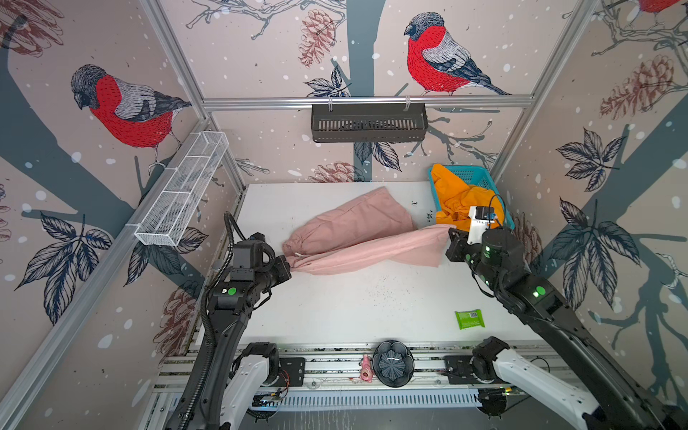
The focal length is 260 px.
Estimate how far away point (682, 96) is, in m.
0.514
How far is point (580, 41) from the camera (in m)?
0.776
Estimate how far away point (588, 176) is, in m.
0.724
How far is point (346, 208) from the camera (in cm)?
112.0
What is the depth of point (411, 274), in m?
0.951
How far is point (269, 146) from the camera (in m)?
1.115
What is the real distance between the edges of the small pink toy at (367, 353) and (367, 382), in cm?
6.8
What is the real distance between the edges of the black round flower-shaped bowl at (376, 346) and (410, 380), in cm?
12.0
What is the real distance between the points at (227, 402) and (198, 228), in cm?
63.5
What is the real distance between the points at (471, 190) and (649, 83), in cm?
57.4
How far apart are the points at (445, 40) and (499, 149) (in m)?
0.531
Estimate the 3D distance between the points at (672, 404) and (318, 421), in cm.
78.8
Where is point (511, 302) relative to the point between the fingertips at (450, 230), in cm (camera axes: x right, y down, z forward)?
2.3, 11.1, -23.3
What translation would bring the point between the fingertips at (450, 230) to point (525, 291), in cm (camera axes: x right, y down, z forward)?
4.5, 8.9, -24.1
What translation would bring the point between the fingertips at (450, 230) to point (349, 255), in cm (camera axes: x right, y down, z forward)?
-27.5, 7.3, 2.5
